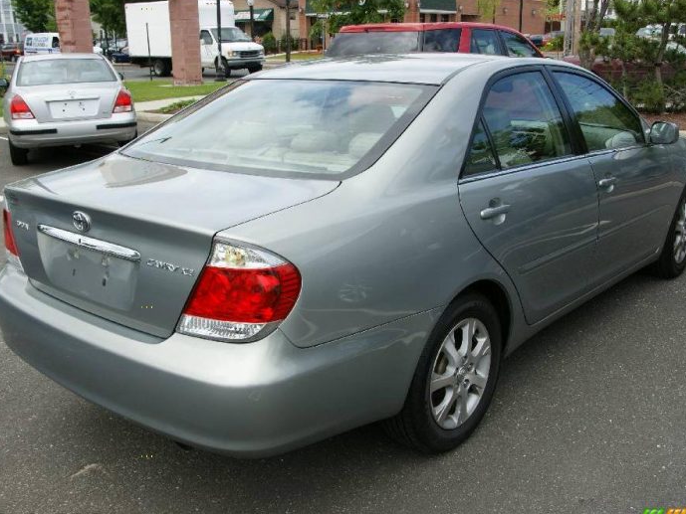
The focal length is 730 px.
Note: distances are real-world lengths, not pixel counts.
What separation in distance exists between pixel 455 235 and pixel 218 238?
1005 mm

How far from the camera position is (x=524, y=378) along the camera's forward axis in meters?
3.80

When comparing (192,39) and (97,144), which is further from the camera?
(192,39)

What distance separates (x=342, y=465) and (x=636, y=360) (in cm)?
190

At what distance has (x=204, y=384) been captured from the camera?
2.27 meters

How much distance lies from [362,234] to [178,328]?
699mm

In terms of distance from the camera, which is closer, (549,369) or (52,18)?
(549,369)

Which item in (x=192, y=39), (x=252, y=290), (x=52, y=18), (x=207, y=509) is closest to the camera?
(x=252, y=290)

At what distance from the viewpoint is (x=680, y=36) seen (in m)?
13.3

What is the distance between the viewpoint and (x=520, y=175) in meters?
3.32

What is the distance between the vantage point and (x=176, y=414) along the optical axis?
7.76ft

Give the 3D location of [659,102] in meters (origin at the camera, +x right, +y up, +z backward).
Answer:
(5.95, 2.90, -13.70)

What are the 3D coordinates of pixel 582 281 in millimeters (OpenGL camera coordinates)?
(1280, -133, -3889)

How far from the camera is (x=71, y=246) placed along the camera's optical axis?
2.69 metres

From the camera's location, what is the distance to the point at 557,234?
351 centimetres

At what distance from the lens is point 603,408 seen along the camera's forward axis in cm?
347

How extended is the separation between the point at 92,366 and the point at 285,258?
2.77 feet

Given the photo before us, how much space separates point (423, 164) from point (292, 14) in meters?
63.8

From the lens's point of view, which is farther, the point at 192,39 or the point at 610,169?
the point at 192,39

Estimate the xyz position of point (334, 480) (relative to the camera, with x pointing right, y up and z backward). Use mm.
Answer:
(-36, -898, -2918)

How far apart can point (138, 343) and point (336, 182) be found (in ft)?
2.96

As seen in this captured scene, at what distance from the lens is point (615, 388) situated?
12.0 ft

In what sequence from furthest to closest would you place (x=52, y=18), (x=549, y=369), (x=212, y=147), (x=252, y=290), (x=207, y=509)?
(x=52, y=18) > (x=549, y=369) > (x=212, y=147) > (x=207, y=509) > (x=252, y=290)
